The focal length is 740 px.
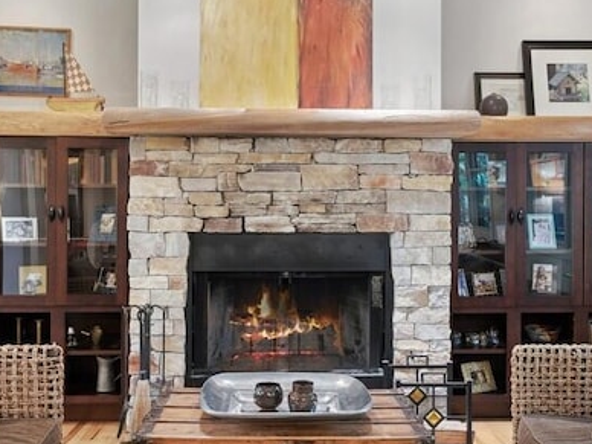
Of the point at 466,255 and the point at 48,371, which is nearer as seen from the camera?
the point at 48,371

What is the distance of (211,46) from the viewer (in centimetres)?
406

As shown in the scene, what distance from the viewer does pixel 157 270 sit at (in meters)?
3.99

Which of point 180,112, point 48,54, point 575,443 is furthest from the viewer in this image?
point 48,54

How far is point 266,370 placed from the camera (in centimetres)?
414

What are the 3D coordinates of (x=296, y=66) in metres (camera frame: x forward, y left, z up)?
(4.10, 0.00, 0.87)

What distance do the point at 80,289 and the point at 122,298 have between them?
0.26 m

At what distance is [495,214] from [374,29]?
1276 mm

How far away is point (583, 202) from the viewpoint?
14.0 feet

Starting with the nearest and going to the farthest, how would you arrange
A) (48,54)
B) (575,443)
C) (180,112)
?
(575,443) < (180,112) < (48,54)

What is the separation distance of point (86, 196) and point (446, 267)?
2059mm

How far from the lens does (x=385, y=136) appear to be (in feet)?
12.7

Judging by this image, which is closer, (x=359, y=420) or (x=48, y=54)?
(x=359, y=420)

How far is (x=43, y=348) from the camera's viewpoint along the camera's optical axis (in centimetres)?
283

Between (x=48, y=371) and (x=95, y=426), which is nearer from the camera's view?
(x=48, y=371)

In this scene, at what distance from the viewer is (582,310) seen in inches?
169

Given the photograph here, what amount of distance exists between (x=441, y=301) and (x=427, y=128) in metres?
0.96

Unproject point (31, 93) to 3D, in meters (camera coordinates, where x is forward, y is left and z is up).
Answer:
(4.58, 1.66, 0.80)

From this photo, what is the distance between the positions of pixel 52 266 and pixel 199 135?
114 cm

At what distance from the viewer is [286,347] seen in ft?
13.8

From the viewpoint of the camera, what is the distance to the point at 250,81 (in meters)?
4.08

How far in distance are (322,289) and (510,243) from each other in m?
1.12

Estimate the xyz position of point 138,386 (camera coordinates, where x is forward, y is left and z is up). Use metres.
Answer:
(3.51, 0.75, -0.78)
